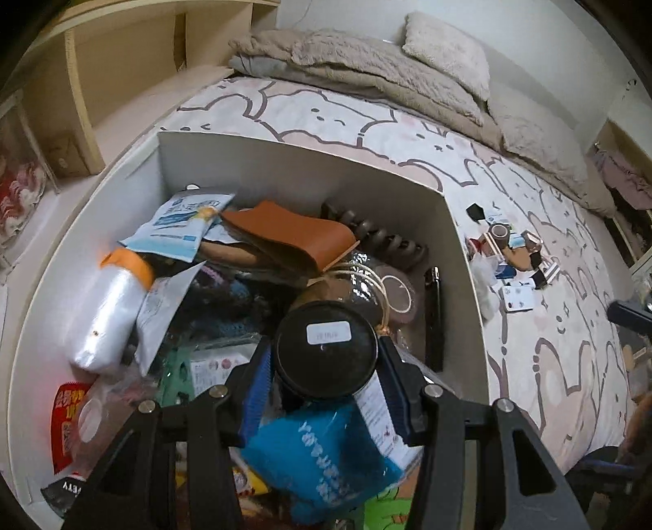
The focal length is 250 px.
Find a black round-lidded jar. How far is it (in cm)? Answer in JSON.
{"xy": [324, 345], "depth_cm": 10.9}
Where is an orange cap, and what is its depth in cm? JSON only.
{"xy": [125, 258], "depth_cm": 13.2}
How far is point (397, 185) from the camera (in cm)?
19.2
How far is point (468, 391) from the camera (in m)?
0.120
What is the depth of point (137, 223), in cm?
16.7
